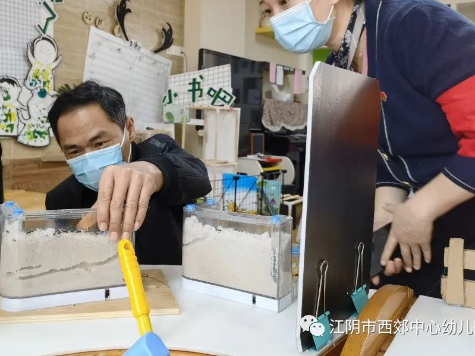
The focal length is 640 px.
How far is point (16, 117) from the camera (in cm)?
218.7
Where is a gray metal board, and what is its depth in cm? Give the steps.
Location: (337, 189)
Endpoints: (308, 347), (347, 70)
Size in pixels = √((347 − 308)² + (347 − 70)²) = 280 px
Real size ≈ 34.8 cm
Distance = focal length × real size / size in pixels = 640 × 34.8 / 280 = 79.5 cm
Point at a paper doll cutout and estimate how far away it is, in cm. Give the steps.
Location: (5, 106)
Endpoints: (5, 75), (5, 136)
Size in pixels = 136 − 75 = 61 px
Real size ≈ 20.2 cm
Distance = focal length × real size / size in pixels = 640 × 20.2 / 61 = 211.9 cm
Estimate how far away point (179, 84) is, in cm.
294.4
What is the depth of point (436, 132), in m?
1.023
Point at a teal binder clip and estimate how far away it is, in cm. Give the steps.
Location: (323, 318)
Endpoints: (319, 349), (323, 261)
Size in pixels = √((323 − 319)² + (349 − 261)²) = 88 px
Real size ≈ 10.5 cm
Distance = focal length × real size / size in pixels = 640 × 10.5 / 88 = 76.4 cm
